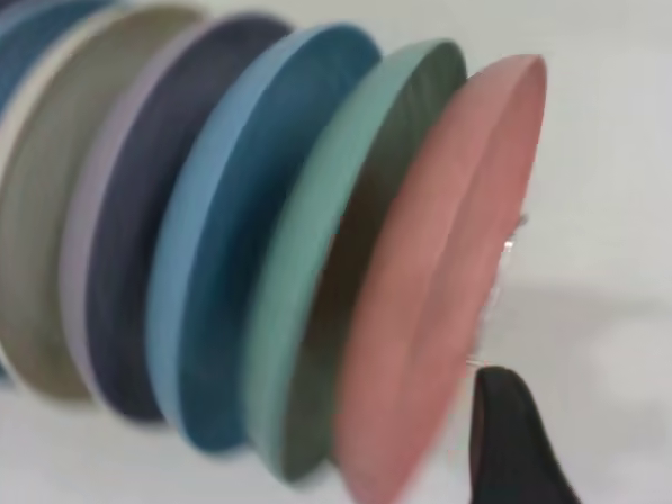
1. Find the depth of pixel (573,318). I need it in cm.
Approx. 39 cm.
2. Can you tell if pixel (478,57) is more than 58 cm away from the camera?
No.
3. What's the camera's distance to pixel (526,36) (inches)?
Approx. 16 in.
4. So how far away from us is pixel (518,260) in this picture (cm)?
Approx. 40 cm.
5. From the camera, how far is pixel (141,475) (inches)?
Approx. 18 in.
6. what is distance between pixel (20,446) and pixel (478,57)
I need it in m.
Approx. 0.40 m.
